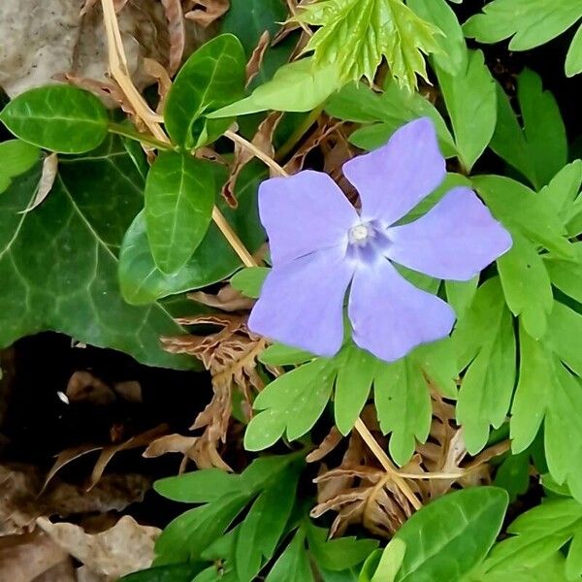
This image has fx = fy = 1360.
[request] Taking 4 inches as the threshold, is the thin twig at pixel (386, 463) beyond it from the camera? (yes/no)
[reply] Yes
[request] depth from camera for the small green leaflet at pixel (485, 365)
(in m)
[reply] 0.221 meters
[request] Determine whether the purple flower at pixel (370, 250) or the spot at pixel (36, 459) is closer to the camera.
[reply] The purple flower at pixel (370, 250)
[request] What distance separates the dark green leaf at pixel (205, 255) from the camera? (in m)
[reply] 0.227 meters
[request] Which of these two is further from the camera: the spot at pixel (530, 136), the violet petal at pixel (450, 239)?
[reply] The spot at pixel (530, 136)
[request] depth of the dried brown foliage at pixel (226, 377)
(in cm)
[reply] 24.1 centimeters
